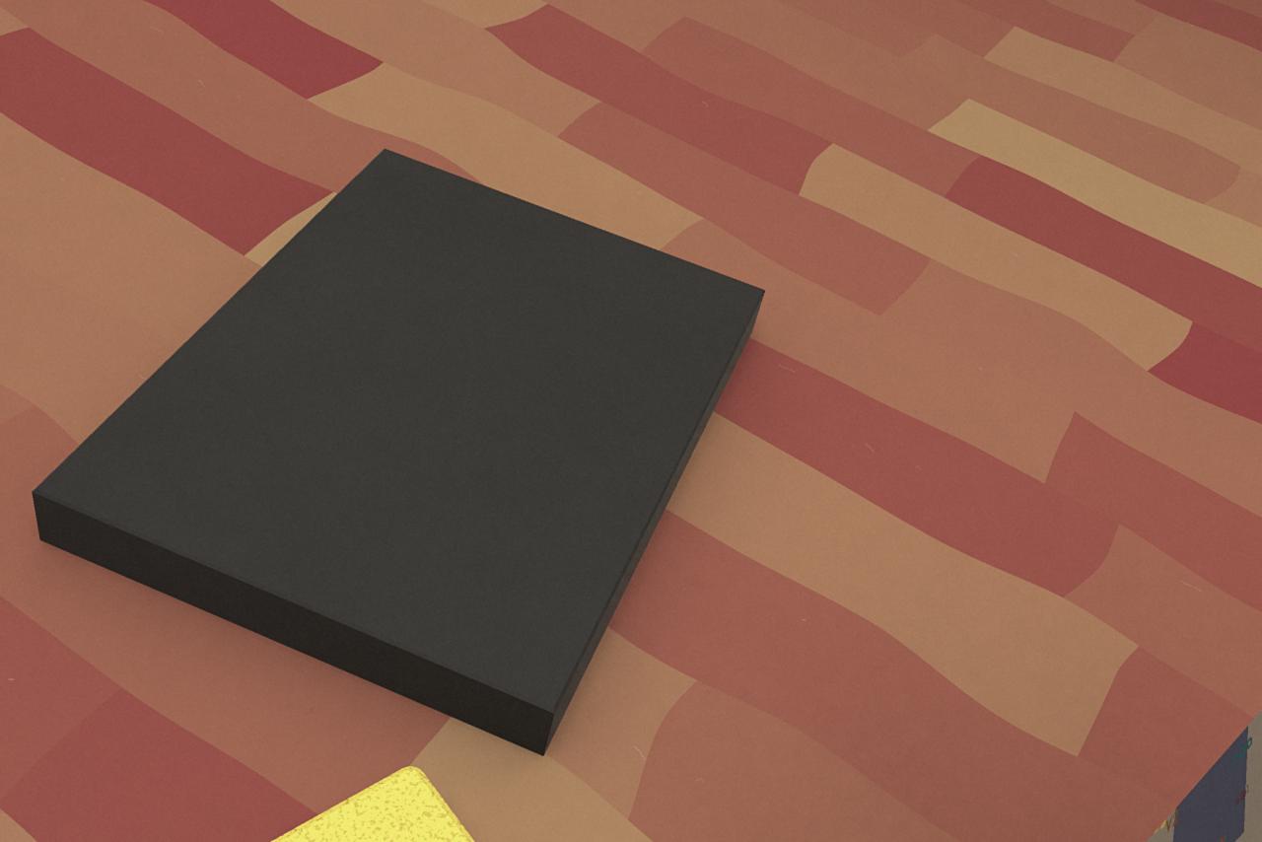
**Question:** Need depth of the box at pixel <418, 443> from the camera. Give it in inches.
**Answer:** 15.6 inches

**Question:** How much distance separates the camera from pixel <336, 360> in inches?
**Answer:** 16.3 inches

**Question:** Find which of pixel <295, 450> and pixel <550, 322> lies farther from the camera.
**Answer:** Pixel <550, 322>

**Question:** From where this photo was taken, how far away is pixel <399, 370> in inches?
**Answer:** 16.4 inches

